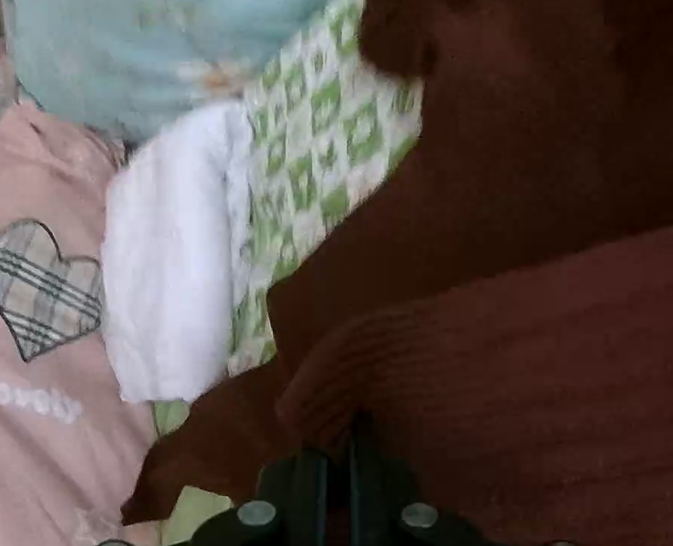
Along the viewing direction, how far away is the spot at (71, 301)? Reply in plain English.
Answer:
The z-distance from the camera to the spot at (71, 301) is 23.0 inches.
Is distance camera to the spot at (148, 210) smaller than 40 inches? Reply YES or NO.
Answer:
YES
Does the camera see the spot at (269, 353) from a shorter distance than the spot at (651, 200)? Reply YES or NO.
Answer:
NO
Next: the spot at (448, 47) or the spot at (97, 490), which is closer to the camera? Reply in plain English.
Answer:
Between the spot at (448, 47) and the spot at (97, 490), the one more in the foreground is the spot at (448, 47).
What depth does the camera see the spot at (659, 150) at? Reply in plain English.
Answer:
The depth of the spot at (659, 150) is 5.1 inches.
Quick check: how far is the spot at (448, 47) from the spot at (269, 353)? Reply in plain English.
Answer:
The real-world distance between the spot at (448, 47) and the spot at (269, 353) is approximately 10.7 inches.
